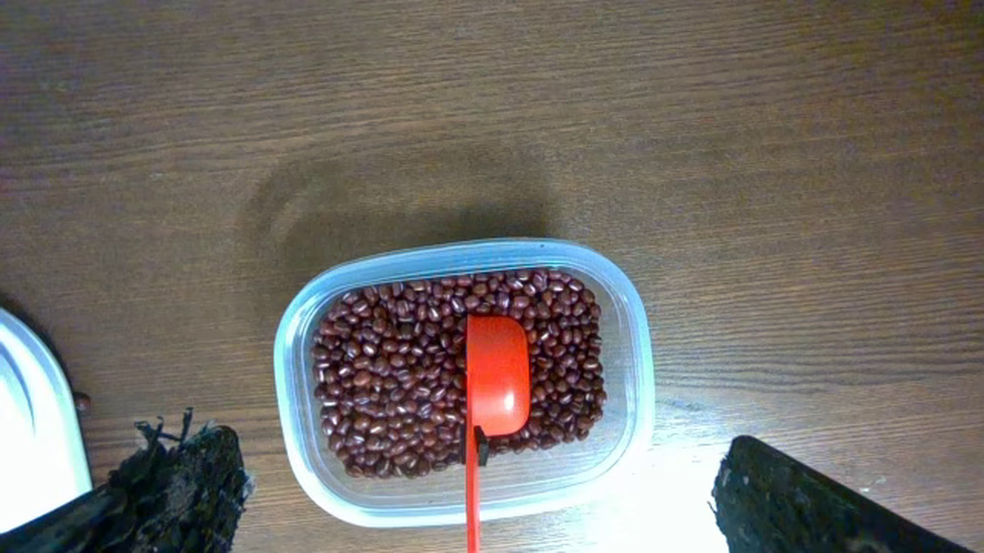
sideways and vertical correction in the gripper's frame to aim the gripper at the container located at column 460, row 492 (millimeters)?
Left 13 millimeters / down 114 millimeters
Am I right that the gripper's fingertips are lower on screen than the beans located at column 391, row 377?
Yes
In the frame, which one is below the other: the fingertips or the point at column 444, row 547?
The point at column 444, row 547
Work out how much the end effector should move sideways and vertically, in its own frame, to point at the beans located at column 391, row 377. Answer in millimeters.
Left 44 millimeters / down 65 millimeters
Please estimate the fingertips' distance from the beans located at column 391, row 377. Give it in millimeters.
Approximately 139 millimeters
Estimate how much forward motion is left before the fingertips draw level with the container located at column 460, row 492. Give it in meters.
Approximately 0.094 meters
